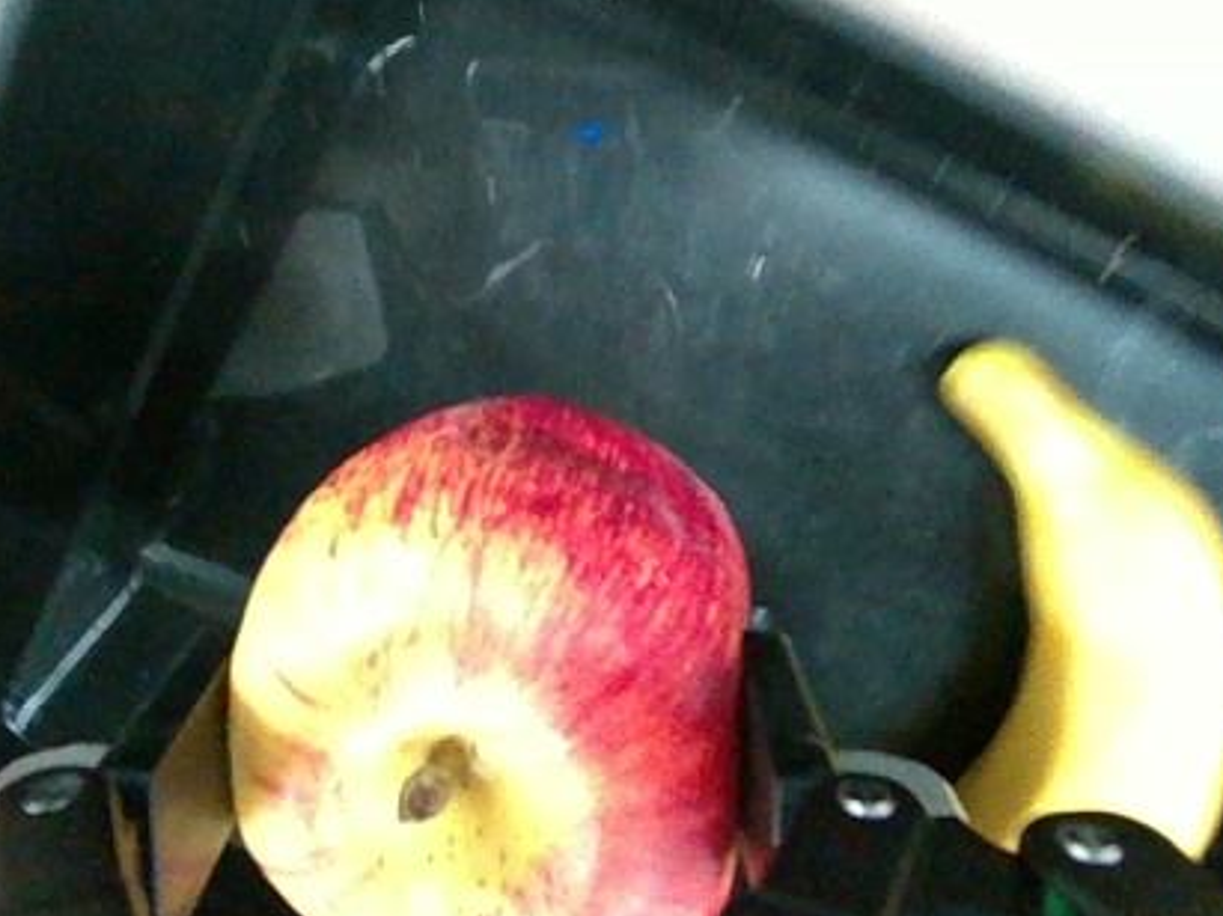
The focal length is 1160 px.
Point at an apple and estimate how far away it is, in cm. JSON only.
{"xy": [489, 694], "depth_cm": 12.6}
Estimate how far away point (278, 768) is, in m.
0.132
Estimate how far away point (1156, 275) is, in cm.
24.2
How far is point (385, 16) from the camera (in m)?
0.242
